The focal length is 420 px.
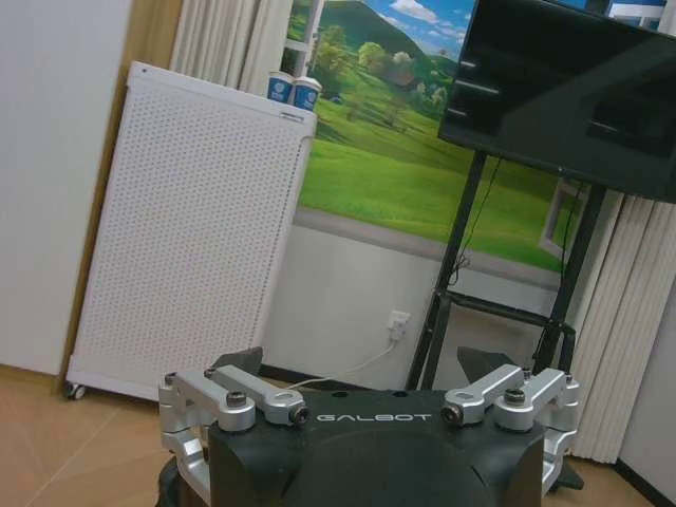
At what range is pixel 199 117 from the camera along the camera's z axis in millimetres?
1213

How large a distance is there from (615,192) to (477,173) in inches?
23.42

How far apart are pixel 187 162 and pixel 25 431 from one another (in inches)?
33.90

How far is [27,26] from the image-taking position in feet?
3.713

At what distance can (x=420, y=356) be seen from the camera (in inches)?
68.23

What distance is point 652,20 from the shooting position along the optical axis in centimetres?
172.6

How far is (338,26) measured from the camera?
1658 millimetres

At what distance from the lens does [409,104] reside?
171.3cm

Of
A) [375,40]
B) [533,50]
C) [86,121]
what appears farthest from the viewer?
[375,40]

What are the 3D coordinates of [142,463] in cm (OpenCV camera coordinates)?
(-53.7, 55.6, 111.5)

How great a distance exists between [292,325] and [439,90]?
3.845 feet

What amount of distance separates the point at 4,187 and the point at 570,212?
6.812ft

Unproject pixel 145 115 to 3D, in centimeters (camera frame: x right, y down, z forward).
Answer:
(-56.8, -41.6, 120.2)

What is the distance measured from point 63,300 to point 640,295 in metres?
2.150

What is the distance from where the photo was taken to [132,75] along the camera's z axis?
3.882ft

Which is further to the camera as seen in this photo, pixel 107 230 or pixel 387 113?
pixel 387 113

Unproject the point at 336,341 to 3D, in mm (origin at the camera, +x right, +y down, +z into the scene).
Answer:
(-16, 368, 1834)

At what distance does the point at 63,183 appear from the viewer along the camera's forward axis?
1.198 metres

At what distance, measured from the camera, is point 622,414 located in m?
1.786

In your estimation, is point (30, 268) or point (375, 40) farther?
point (375, 40)

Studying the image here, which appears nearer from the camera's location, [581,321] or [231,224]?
[231,224]

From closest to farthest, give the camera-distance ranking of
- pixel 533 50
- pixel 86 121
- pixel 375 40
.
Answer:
pixel 86 121 → pixel 533 50 → pixel 375 40

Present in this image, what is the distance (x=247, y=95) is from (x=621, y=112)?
52.72 inches
